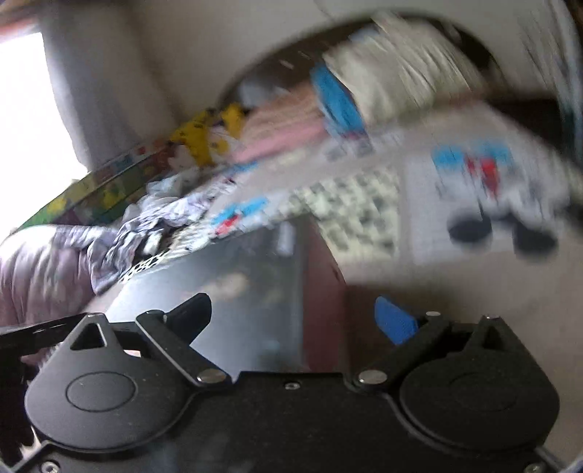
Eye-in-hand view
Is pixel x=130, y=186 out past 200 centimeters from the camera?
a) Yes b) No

b

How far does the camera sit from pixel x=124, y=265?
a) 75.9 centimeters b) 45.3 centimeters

a

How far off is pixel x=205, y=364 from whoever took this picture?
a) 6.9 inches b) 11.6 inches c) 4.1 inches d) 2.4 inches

d

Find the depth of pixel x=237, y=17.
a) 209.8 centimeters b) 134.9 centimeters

b

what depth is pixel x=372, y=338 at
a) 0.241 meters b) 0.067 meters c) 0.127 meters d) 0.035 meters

a

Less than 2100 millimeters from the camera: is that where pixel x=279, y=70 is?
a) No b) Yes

b

